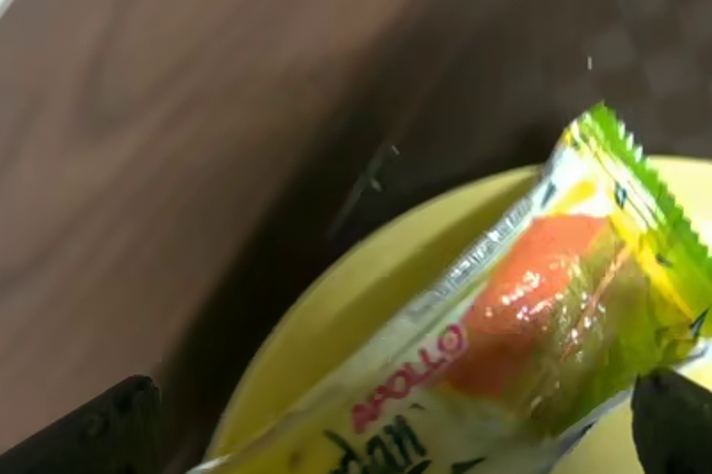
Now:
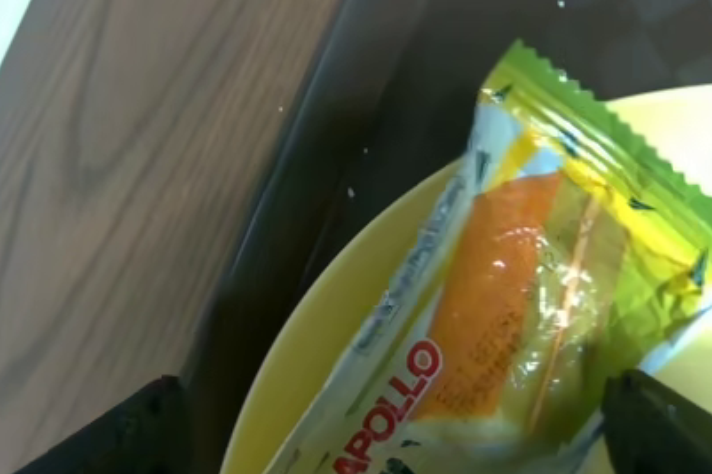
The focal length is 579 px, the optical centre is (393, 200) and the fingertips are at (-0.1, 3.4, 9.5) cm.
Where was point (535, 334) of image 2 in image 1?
[549, 343]
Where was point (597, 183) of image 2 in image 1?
[633, 234]
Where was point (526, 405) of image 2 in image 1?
[525, 399]
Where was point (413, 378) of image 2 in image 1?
[438, 353]
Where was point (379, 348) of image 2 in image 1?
[424, 320]
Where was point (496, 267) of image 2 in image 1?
[533, 280]
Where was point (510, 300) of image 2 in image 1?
[536, 310]
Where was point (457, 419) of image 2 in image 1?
[464, 397]
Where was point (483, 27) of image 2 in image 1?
[523, 65]
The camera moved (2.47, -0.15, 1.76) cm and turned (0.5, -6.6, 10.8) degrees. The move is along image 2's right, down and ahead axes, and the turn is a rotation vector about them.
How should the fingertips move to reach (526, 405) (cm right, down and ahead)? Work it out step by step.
In image 1: (525, 399)
Lens distortion: small
Corrected for the turn = (525, 399) rotated by (-0.5, 6.6, -10.8) degrees = (635, 376)
Parallax in x = 635 - 526 = 109 px
Pixels from centre = 635 - 393 = 242 px
Depth = (focal length * move right - pixels from centre * move ahead) / parallax = (579 * 2.47 - 242 * 1.76) / 109 = (1430.13 - 425.92) / 109 = 1004.21 / 109 = 9.2 cm
Right of the camera = (x - centre x) * depth / focal length = (526 - 393) * 9.2 / 579 = 2.1 cm
Down from the camera = (y - centre y) * depth / focal length = (405 - 200) * 9.2 / 579 = 3.3 cm
From the fingertips = (right, down, depth) - fingertips = (2.1, 3.3, 9.2) - (-0.1, 3.4, 9.5) = (2.2, -0.1, -0.3) cm
Is that point where the fingertips would close? maybe
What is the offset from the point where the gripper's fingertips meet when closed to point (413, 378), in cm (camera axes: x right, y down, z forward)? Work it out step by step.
In image 1: (438, 353)
Lens distortion: small
Corrected for the turn = (438, 353) rotated by (-0.5, 6.6, -10.8) degrees = (535, 344)
Parallax in x = 535 - 413 = 122 px
Pixels from centre = 535 - 393 = 142 px
Depth = (focal length * move right - pixels from centre * move ahead) / parallax = (579 * 2.47 - 142 * 1.76) / 122 = (1430.13 - 249.92) / 122 = 1180.21 / 122 = 9.7 cm
Right of the camera = (x - centre x) * depth / focal length = (413 - 393) * 9.7 / 579 = 0.3 cm
Down from the camera = (y - centre y) * depth / focal length = (378 - 200) * 9.7 / 579 = 3.0 cm
From the fingertips = (right, down, depth) - fingertips = (0.3, 3.0, 9.7) - (-0.1, 3.4, 9.5) = (0.4, -0.4, 0.2) cm
Is that point where the fingertips would close? yes
